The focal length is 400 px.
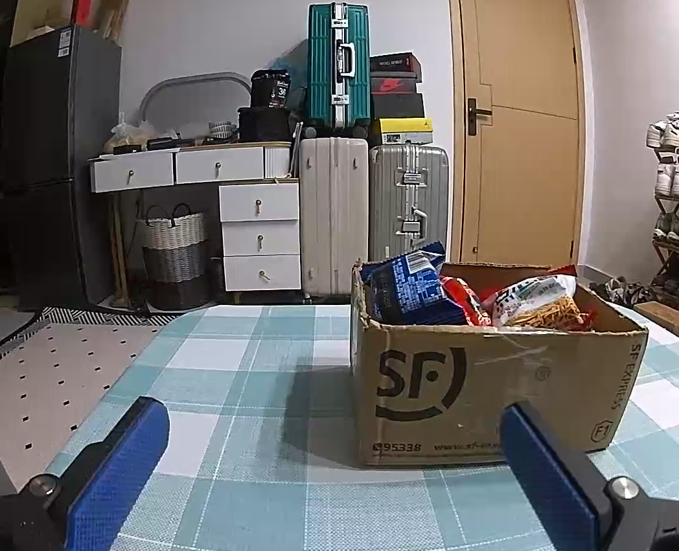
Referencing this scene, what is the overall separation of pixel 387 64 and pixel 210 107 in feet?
3.400

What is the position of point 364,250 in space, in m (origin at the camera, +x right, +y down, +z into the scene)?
(0.136, -0.139, 2.181)

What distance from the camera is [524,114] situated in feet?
7.969

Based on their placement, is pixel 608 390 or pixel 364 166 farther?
pixel 364 166

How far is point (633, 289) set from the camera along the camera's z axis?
1895 mm

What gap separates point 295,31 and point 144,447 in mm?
2467

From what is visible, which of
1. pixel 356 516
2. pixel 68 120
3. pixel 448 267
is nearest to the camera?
pixel 356 516

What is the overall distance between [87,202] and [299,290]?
4.072 feet

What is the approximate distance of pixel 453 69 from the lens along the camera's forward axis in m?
2.342

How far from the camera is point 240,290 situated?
2155 millimetres

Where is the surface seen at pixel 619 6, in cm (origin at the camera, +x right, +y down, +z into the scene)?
(195.9, -189.5, 177.0)

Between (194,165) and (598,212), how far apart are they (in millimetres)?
2719

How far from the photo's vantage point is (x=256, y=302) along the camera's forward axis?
2.214 metres

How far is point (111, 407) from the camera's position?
352 mm

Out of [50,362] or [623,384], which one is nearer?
[623,384]

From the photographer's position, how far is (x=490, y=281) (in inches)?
16.76

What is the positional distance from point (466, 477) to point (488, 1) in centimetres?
300.7

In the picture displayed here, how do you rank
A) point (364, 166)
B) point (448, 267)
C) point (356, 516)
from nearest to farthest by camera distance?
point (356, 516), point (448, 267), point (364, 166)

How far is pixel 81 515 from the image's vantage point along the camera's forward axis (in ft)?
0.182

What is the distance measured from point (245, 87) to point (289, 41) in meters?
0.393

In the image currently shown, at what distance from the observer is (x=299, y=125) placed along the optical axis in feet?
6.513

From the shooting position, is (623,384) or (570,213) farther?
(570,213)

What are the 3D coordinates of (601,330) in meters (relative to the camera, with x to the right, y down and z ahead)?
(0.245, 0.050, 0.312)
